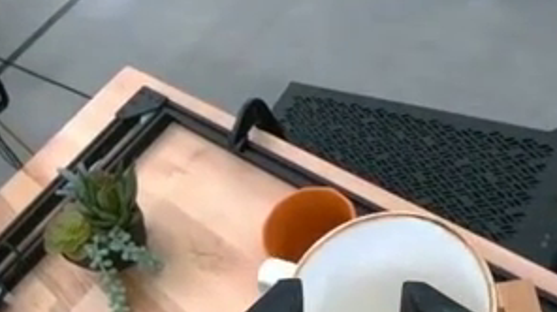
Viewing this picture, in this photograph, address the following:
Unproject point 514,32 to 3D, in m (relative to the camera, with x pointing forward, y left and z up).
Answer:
(1.829, -0.700, 0.362)

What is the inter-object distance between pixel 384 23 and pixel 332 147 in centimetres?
110.9

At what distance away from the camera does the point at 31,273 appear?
0.770m

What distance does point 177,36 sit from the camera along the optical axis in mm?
2454

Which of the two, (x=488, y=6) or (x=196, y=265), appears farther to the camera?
(x=488, y=6)

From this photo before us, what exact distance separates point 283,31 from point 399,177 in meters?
1.367

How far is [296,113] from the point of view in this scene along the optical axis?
1158 millimetres

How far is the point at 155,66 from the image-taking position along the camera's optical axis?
2382 millimetres

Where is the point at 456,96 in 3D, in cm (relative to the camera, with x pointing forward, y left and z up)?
(175.6, -50.8, 16.7)

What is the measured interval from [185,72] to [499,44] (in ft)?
3.613

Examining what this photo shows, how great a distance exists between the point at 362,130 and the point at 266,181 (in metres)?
0.399

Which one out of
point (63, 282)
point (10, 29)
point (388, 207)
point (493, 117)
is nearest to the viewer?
point (388, 207)

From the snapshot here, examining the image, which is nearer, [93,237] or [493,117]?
[93,237]

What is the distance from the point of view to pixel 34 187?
87.6 centimetres

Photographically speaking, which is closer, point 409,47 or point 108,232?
point 108,232

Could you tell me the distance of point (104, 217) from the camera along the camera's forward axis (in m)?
0.665

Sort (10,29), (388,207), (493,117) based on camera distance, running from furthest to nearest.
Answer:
(10,29) → (493,117) → (388,207)

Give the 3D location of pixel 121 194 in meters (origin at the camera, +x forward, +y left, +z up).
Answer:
(0.671, 0.171, -0.043)

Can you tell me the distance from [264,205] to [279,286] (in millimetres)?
595

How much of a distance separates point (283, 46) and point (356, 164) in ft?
4.038

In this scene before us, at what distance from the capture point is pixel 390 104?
1.096m

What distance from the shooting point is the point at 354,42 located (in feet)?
6.774

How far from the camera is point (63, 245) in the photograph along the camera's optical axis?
676mm
